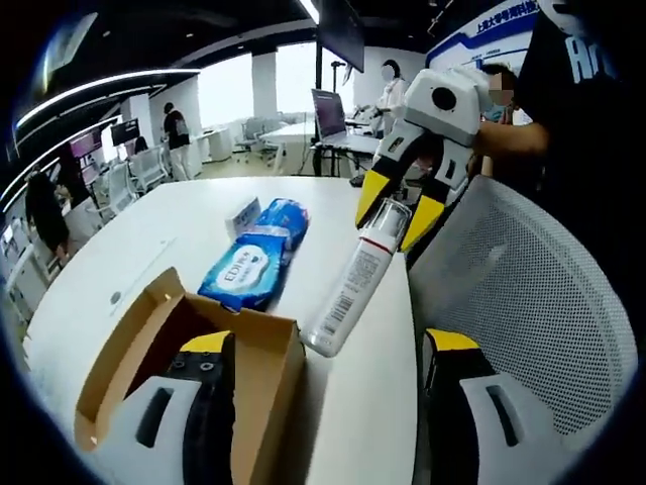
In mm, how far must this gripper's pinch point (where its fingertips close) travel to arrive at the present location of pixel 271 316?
97

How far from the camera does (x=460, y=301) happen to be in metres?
0.242

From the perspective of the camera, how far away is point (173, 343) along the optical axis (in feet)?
0.591

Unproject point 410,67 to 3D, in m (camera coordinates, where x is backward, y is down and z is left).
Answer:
(-3.202, -3.717, -1.699)

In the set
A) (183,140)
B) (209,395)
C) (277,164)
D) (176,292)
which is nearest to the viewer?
(209,395)

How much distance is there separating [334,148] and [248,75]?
195.87 inches

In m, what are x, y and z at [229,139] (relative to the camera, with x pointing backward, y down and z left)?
(-4.191, -2.359, 2.370)

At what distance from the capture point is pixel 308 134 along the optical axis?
1969 mm

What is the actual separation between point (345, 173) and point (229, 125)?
11.973 ft

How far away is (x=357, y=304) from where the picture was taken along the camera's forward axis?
0.425 ft

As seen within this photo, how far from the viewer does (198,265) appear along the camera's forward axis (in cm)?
38.6

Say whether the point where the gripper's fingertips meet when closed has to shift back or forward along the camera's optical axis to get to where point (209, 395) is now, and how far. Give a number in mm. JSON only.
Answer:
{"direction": "back", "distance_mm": 73}

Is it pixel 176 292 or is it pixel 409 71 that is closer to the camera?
pixel 176 292

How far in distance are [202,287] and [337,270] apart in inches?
9.36

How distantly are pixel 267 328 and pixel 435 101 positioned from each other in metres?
0.282

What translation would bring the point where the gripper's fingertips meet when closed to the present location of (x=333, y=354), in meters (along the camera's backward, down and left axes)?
(0.003, 0.021, -0.004)

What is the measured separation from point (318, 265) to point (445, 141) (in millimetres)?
301

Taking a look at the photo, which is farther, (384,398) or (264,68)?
(264,68)

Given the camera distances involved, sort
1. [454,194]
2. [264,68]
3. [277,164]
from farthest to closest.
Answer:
1. [264,68]
2. [277,164]
3. [454,194]

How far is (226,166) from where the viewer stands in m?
3.785

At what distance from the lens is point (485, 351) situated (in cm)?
17.4

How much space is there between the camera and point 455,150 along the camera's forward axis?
0.164m

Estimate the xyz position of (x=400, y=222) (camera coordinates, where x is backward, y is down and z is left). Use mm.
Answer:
(-151, -13, -51)

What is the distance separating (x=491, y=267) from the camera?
8.31 inches

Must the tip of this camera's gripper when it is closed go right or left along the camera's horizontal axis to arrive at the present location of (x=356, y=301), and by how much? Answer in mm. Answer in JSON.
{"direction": "right", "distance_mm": 19}

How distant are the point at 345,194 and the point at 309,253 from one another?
0.300 m

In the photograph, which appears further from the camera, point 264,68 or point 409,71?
point 264,68
